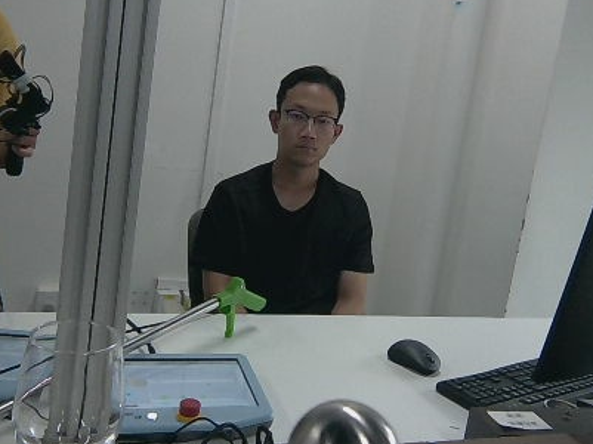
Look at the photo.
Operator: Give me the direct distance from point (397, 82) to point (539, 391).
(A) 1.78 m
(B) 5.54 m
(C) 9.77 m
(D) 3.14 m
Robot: A
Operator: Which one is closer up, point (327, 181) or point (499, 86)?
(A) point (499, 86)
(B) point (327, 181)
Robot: B
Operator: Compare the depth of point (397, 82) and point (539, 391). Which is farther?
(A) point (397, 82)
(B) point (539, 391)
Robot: A
